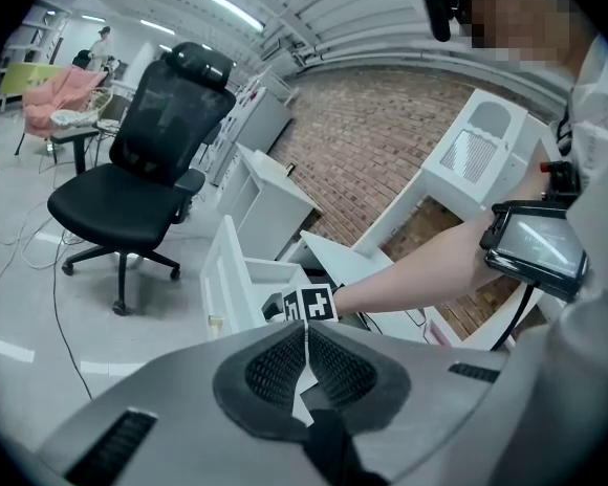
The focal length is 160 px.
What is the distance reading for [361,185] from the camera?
1.120 m

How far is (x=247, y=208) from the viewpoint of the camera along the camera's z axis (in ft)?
4.162

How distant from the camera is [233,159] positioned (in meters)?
1.625

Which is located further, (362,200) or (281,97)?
(281,97)

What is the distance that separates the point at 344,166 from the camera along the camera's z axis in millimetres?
1255

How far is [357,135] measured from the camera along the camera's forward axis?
3.961ft

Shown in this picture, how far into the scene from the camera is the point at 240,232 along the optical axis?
41.44 inches

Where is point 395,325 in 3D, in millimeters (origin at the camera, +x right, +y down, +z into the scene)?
(264, 239, 388)

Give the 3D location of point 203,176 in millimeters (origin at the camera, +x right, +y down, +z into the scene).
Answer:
(-421, -280, 574)

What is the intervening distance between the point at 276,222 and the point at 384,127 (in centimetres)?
118.2

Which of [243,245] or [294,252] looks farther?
[243,245]

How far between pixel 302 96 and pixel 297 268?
2841 mm

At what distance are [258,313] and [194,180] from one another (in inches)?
22.30

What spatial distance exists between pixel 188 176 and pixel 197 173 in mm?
80

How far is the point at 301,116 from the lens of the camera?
1.874m

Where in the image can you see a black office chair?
(145, 176)

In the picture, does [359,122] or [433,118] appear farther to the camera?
[359,122]

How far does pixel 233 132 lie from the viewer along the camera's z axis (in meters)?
1.890
